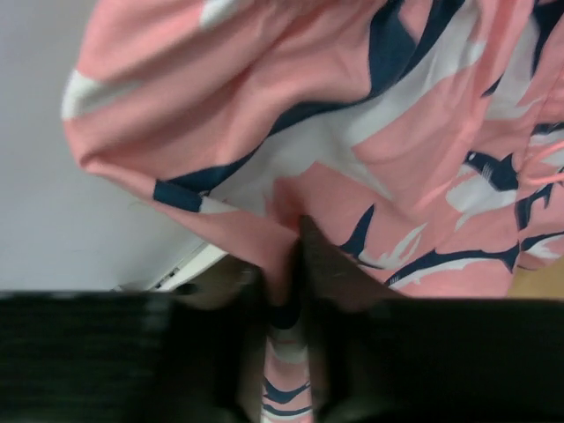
Q: Which is the more distant of the point at (11, 276) and the point at (120, 258)?
A: the point at (120, 258)
Q: What is the distance between the camera and the point at (1, 208)?
A: 39.1 cm
Q: From the camera's point of view, which is nearer: the point at (82, 268) or the point at (28, 93)?
A: the point at (28, 93)
Q: distance from camera to the point at (41, 278)?
A: 47.4 cm
Q: What is the distance between the camera and the point at (12, 279)?
A: 44.7 cm
Q: Based on this photo, what's the distance between the point at (41, 278) and the point at (120, 258)?
A: 10.9 cm
